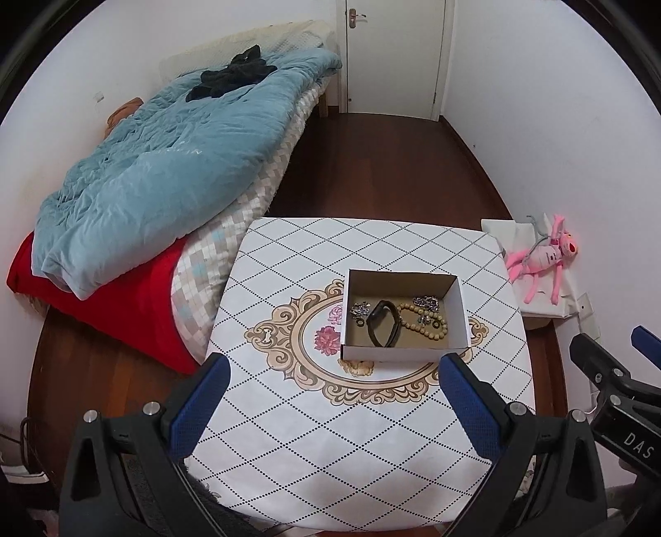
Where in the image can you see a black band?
(382, 329)

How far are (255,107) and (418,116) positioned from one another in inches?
74.66

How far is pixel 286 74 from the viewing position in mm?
910

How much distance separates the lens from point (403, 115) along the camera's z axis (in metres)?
1.90

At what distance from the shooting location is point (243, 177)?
525mm

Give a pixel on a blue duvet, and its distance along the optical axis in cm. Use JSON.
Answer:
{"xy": [165, 165], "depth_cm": 39.9}

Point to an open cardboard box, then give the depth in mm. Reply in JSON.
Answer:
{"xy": [403, 354], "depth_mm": 322}

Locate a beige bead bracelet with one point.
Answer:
[426, 326]

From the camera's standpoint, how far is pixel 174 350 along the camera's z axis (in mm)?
456

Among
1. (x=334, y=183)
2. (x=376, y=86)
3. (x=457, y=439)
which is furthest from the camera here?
(x=376, y=86)

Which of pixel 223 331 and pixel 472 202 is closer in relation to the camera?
pixel 223 331

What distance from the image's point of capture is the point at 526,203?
90.2cm

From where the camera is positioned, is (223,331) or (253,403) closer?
(253,403)

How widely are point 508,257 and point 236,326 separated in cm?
86.3

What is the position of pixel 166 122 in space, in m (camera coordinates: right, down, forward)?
(-0.791, -0.749, 0.836)

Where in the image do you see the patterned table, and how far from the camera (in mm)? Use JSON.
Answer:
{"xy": [314, 434], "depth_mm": 304}

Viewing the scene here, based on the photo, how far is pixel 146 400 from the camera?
0.68m

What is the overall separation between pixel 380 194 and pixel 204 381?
1.30 m

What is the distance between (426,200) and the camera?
4.041ft

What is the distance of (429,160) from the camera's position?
146.3cm

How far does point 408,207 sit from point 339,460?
3.815 feet

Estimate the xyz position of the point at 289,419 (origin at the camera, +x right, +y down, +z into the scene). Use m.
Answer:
(-0.061, 0.196, 0.316)
